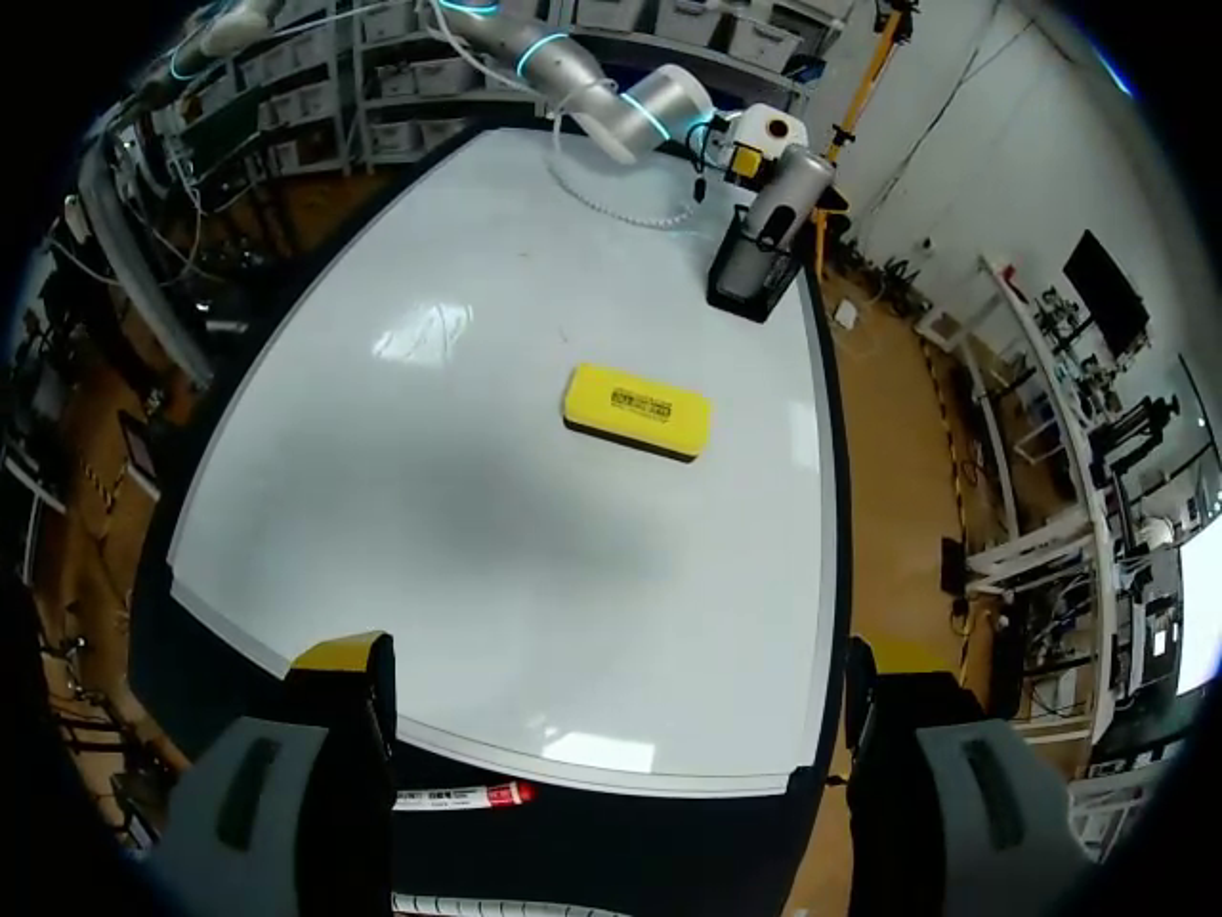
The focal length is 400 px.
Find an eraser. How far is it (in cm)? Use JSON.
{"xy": [634, 415], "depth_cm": 29.5}
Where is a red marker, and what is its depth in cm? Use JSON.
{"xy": [459, 795], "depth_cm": 18.0}
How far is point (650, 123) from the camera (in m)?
0.353
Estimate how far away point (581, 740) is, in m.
0.217
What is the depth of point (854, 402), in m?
1.532
